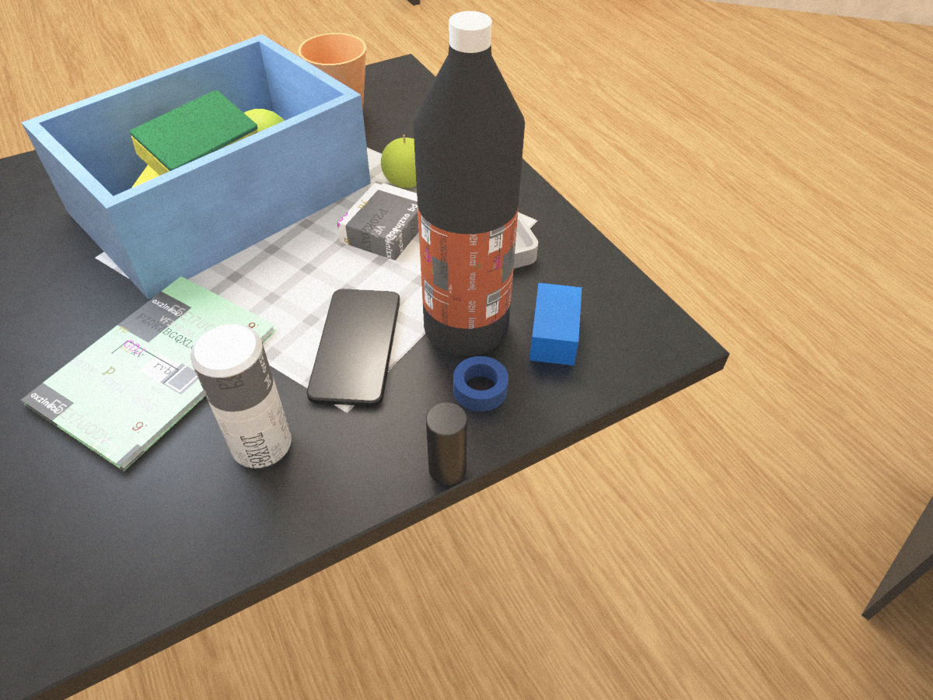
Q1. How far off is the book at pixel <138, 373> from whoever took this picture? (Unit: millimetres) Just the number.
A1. 672

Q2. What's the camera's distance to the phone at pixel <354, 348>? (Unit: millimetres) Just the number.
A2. 696

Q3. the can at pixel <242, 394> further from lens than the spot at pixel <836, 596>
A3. no

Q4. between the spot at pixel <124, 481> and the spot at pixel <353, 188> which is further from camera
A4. spot at pixel <353, 188>

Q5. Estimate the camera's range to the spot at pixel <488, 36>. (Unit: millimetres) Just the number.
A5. 497

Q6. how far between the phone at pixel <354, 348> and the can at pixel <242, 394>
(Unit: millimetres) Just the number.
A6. 174

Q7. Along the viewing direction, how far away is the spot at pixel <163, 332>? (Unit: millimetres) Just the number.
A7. 707

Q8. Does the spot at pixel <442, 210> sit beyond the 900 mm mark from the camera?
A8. no

